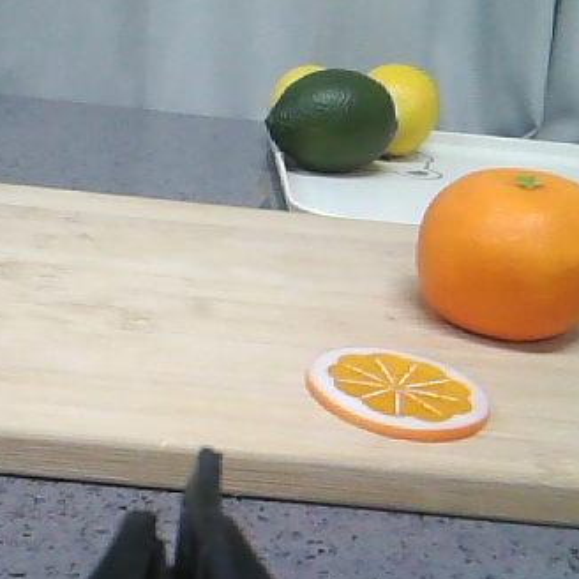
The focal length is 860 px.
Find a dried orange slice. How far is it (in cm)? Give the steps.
Location: (406, 396)
Edges: (307, 371), (486, 416)
Size in pixels = √((486 − 307)² + (416 − 371)²) = 185 px
Actual size ≈ 5.7 cm
Depth = focal length × actual size / size in pixels = 860 × 5.7 / 185 = 26.5 cm
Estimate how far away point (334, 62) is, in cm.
74.3
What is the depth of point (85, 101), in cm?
76.1
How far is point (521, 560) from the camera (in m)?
0.243
